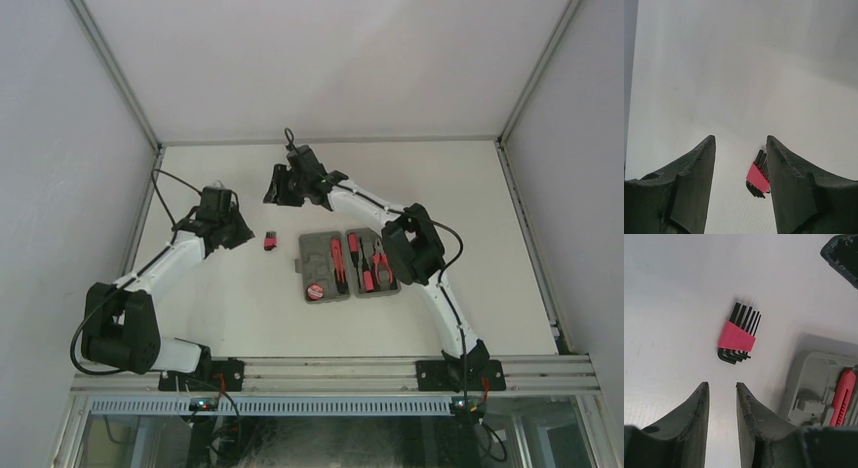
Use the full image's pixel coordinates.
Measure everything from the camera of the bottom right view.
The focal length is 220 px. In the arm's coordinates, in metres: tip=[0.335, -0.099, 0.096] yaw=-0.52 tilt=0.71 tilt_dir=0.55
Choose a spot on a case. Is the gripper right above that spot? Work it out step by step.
Case: at (818, 385)
Where the gripper would land: (691, 359)
Gap right in the picture ≈ 0.171 m
Gap up in the picture ≈ -0.055 m
Picture right, in the arm's axes = (cos(yaw), sin(yaw)) = (cos(-0.52), sin(-0.52)) = (0.868, -0.497)
Picture up, in the arm's axes = (-sin(yaw), cos(yaw)) = (0.497, 0.868)
Move = gap right × picture right + gap up × picture up = 0.171 × (0.868, -0.497) + (-0.055) × (0.497, 0.868) = (0.121, -0.133) m
Goal = tip + move = (0.335, -0.099) + (0.121, -0.133) = (0.456, -0.232) m
Distance to move = √(0.121² + (-0.133)²) = 0.180 m
Lined up (within 0.02 m)? 0.180 ≥ 0.02, so no
